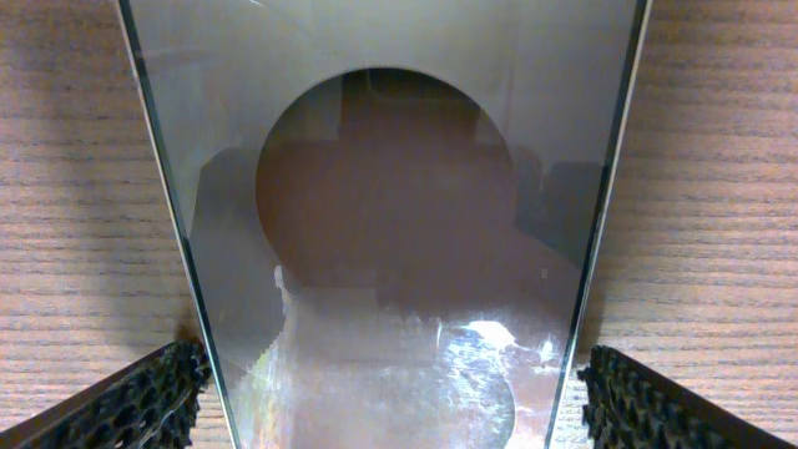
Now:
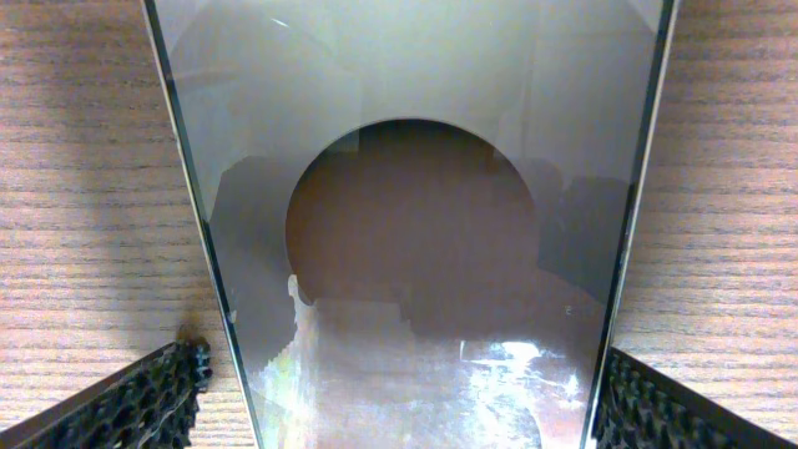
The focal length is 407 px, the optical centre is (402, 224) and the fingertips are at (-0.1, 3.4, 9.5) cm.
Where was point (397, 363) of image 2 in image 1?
[375, 333]
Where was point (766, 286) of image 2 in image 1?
[734, 254]
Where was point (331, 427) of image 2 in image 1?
[306, 396]
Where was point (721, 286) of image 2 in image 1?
[692, 254]
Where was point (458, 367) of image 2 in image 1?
[434, 333]
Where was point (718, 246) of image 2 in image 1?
[691, 214]
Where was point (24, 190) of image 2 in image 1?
out of view
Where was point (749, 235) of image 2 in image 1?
[721, 203]
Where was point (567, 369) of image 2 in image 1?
[542, 334]
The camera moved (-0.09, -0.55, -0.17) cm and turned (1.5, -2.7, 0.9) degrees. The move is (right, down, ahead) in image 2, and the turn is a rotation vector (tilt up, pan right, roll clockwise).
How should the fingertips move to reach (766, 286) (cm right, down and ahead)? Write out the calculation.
In image 1: (734, 254)
Lens distortion: small
Corrected for the turn = (734, 254) rotated by (-1.5, 2.7, -0.9) degrees = (769, 261)
Disparity in y = 261 − 286 = -25 px
Pixels from centre = 261 − 224 = 37 px
Depth = (focal length × move down − pixels from centre × move ahead) ÷ disparity = (407 × (-0.55) − 37 × (-0.17)) ÷ (-25) = (-223.85 − (-6.29)) ÷ (-25) = -217.56 ÷ (-25) = 8.7 cm
Right of the camera = (x − centre x) × depth ÷ focal length = (766 − 402) × 8.7 ÷ 407 = 7.8 cm
Down from the camera = (y − centre y) × depth ÷ focal length = (286 − 224) × 8.7 ÷ 407 = 1.3 cm
From the fingertips = (right, down, depth) − fingertips = (7.8, 1.3, 8.7) − (-0.1, 3.4, 9.5) = (7.9, -2.1, -0.8) cm
Is that point where the fingertips would close? no
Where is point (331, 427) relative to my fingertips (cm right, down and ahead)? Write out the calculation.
In image 1: (306, 396)
Lens distortion: small
Corrected for the turn = (306, 396) rotated by (-1.5, 2.7, -0.9) degrees = (328, 408)
Disparity in y = 408 − 427 = -19 px
Pixels from centre = 408 − 224 = 184 px
Depth = (focal length × move down − pixels from centre × move ahead) ÷ disparity = (407 × (-0.55) − 184 × (-0.17)) ÷ (-19) = (-223.85 − (-31.28)) ÷ (-19) = -192.57 ÷ (-19) = 10.1 cm
Right of the camera = (x − centre x) × depth ÷ focal length = (331 − 402) × 10.1 ÷ 407 = -1.8 cm
Down from the camera = (y − centre y) × depth ÷ focal length = (427 − 224) × 10.1 ÷ 407 = 5.0 cm
From the fingertips = (right, down, depth) − fingertips = (-1.8, 5.0, 10.1) − (-0.1, 3.4, 9.5) = (-1.7, 1.6, 0.6) cm
Is that point where the fingertips would close? no
